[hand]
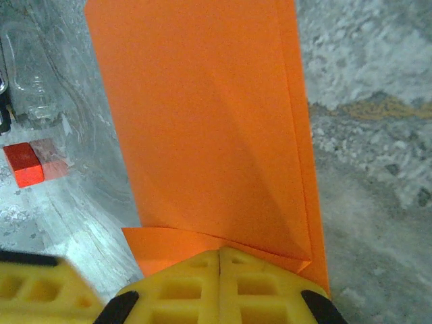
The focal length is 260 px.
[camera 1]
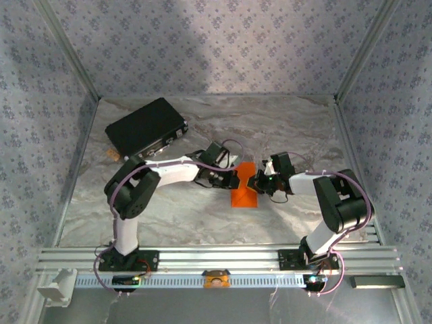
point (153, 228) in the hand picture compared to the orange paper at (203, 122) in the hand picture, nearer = orange paper at (203, 122) in the hand picture
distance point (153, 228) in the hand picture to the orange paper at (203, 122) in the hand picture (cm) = 7.2
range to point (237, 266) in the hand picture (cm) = 7.7
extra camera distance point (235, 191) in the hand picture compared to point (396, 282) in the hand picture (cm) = 2.8
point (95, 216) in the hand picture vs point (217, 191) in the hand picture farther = point (95, 216) in the hand picture
